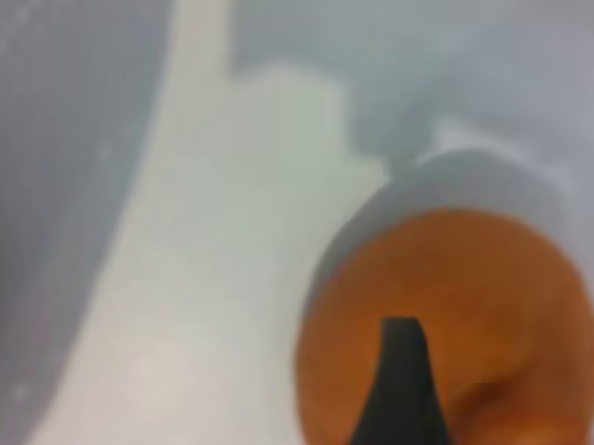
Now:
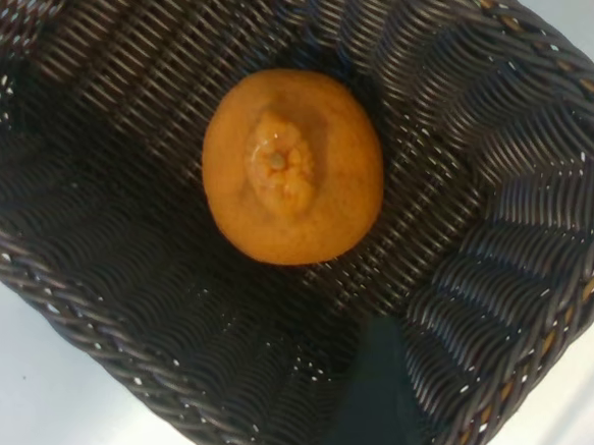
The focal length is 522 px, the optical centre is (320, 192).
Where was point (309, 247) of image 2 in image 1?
out of view
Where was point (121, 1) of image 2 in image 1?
out of view
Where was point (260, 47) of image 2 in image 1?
out of view
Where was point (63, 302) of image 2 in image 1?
out of view
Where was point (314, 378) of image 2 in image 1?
out of view
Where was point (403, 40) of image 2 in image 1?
out of view
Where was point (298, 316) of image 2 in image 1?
out of view
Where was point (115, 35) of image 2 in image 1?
out of view
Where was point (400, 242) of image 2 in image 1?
out of view
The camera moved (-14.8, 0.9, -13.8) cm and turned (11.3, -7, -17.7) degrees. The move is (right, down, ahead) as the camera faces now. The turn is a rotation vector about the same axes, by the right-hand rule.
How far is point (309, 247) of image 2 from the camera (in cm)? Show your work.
Same point in image 1: out of view, so can't triangulate
Estimated depth ~ 26.5 cm
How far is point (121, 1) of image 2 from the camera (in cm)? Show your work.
Same point in image 1: out of view, so can't triangulate
Estimated depth ~ 31.1 cm
